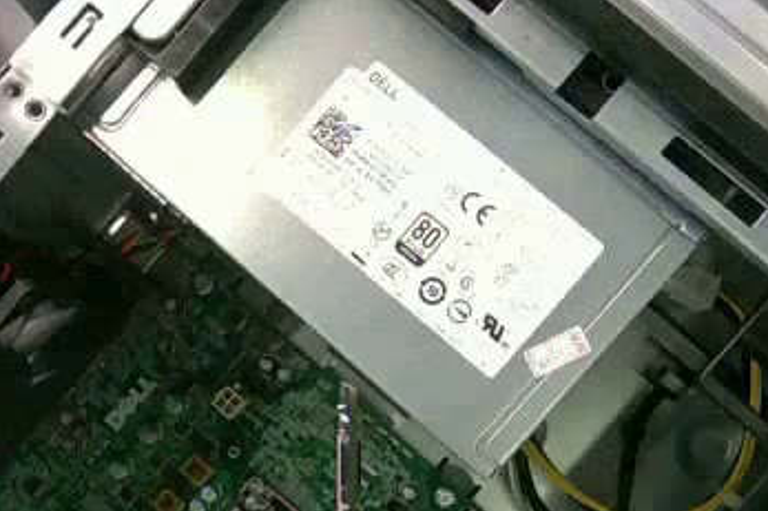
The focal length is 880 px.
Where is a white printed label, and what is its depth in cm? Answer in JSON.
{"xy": [443, 226], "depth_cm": 21.7}
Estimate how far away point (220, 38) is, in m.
0.221
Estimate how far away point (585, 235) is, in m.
0.214
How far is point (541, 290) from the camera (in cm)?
21.4
